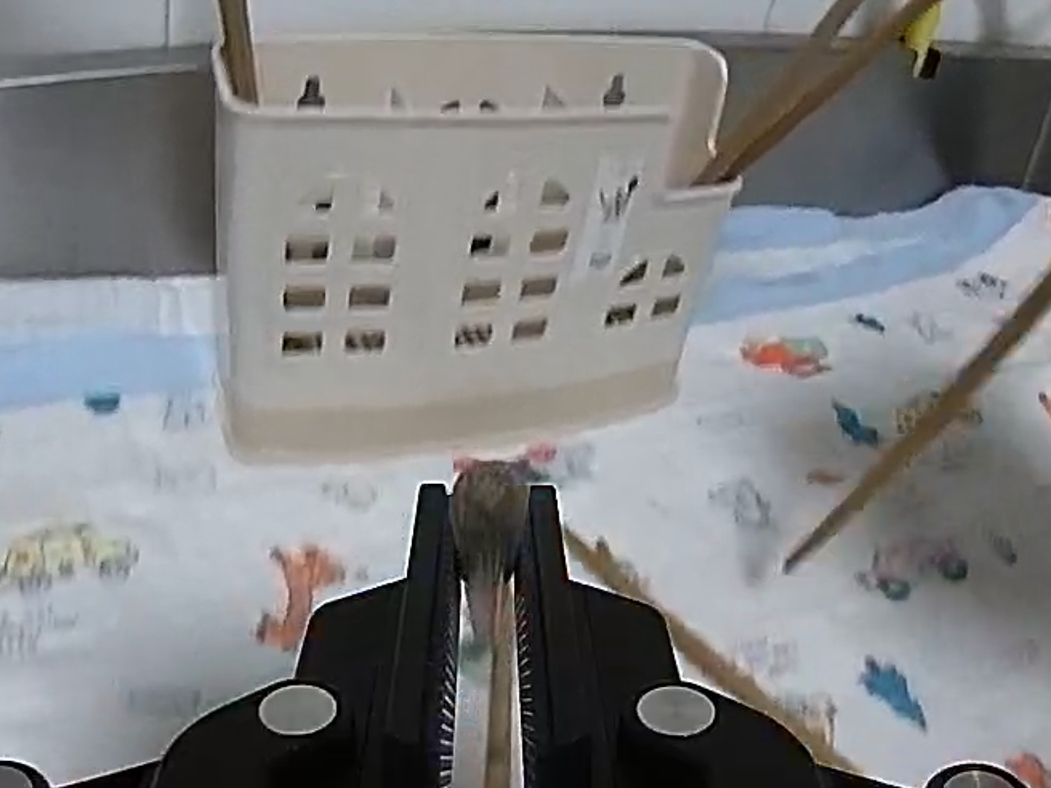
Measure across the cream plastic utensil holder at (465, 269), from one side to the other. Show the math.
Physical size ≈ 15.8 cm
Edge pixels: (471, 35), (483, 445)
Apparent size = √((483 − 471)² + (445 − 35)²) = 410 px
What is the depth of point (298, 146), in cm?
29.4
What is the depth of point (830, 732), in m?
0.28
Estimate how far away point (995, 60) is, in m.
0.62
